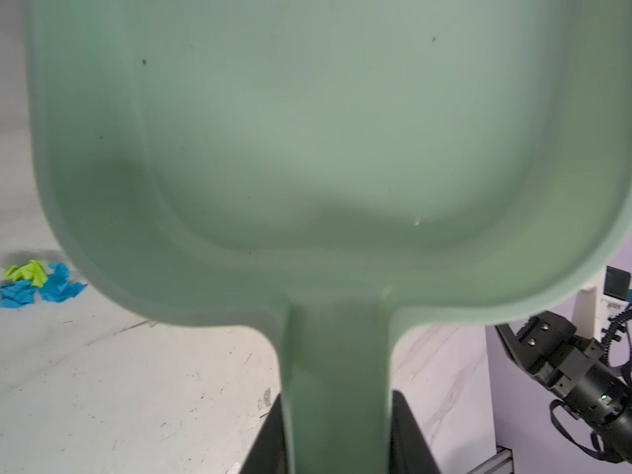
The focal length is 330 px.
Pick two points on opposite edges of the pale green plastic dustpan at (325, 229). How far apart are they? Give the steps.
Real span ≈ 12.5 cm
Opposite edges: (54, 229), (626, 229)
Apparent span = 626 - 54 = 572 px
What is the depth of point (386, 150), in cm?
9.5
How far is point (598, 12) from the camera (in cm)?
7.7
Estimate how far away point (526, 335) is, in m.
0.363
